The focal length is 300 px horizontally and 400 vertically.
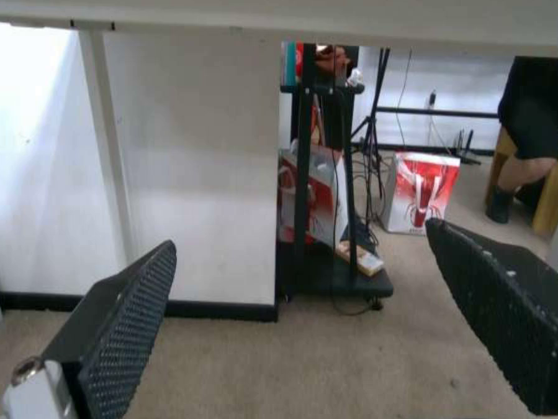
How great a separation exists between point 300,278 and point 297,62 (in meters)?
0.556

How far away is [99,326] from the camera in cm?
7.3

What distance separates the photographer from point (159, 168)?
2.787 ft

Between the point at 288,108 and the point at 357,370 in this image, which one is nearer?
the point at 357,370

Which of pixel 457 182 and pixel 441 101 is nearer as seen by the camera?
pixel 457 182

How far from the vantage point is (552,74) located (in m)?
1.543

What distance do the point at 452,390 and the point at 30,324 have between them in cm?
128.7

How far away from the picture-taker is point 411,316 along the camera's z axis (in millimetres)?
1067

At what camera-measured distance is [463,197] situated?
2055 millimetres

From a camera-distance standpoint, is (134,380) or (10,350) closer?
(134,380)

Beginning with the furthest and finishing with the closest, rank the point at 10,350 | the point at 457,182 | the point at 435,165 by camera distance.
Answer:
the point at 457,182, the point at 435,165, the point at 10,350

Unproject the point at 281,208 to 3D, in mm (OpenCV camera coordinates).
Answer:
(12, 0, 1129)

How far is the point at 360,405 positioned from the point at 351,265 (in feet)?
1.309

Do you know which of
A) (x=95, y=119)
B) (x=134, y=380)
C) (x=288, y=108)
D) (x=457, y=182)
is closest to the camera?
(x=134, y=380)

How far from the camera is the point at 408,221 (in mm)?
1540

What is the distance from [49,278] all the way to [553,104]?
2.285m

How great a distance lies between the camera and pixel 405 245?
146.2cm

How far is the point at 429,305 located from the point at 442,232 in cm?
116.5

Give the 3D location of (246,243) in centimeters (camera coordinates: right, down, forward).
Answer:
(-9.6, 7.9, 92.3)

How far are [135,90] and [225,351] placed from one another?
603 millimetres

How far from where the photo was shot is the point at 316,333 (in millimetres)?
971

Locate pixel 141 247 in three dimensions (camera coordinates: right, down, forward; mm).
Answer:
(-421, 88, 921)

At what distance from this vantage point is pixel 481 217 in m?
1.808
